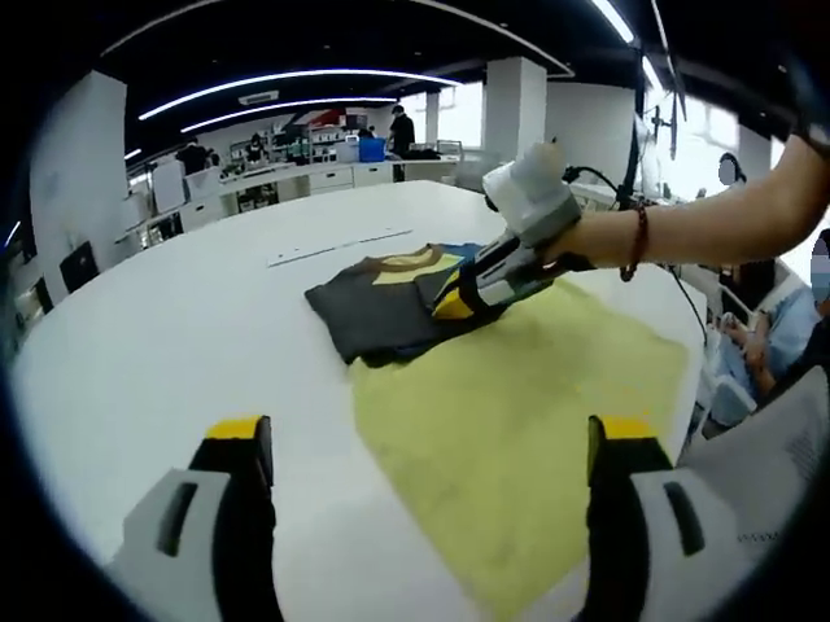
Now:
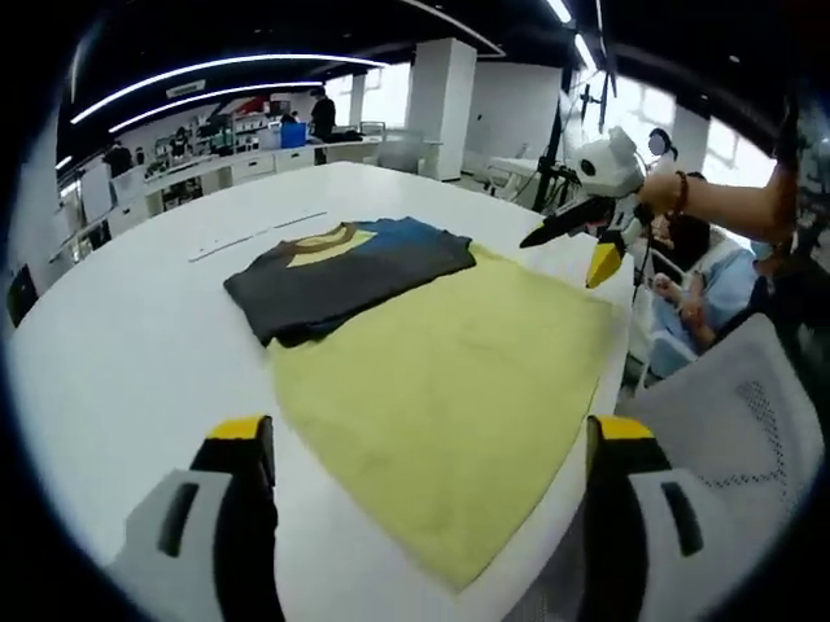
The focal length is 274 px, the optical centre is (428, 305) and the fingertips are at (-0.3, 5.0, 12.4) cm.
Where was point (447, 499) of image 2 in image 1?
[508, 535]
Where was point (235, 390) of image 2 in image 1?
[311, 406]
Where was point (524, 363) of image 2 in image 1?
[599, 403]
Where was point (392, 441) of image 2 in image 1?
[466, 475]
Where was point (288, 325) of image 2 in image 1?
[375, 347]
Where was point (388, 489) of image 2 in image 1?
[455, 522]
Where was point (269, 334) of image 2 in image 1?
[353, 353]
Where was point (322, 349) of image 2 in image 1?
[405, 373]
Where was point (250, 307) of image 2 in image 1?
[334, 322]
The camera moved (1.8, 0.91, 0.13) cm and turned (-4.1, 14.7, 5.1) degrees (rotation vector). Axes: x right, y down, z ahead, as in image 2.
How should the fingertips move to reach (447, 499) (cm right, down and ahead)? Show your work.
Match in image 1: (508, 535)
Lens distortion: too large to triangulate
Depth by eye ~ 13.5 cm
Right of the camera ~ 1.2 cm
Down from the camera ~ 11.7 cm
Offset = (right, down, depth) - fingertips = (1.2, 11.7, 13.5) - (-0.3, 5.0, 12.4) = (1.5, 6.7, 1.1) cm
Between the fingers? no
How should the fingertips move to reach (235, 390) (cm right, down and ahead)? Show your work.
Match in image 1: (311, 406)
Lens distortion: too large to triangulate
Depth by eye ~ 17.3 cm
Right of the camera ~ -15.5 cm
Down from the camera ~ 6.9 cm
Offset = (right, down, depth) - fingertips = (-15.5, 6.9, 17.3) - (-0.3, 5.0, 12.4) = (-15.2, 1.9, 4.9) cm
Between the fingers? no
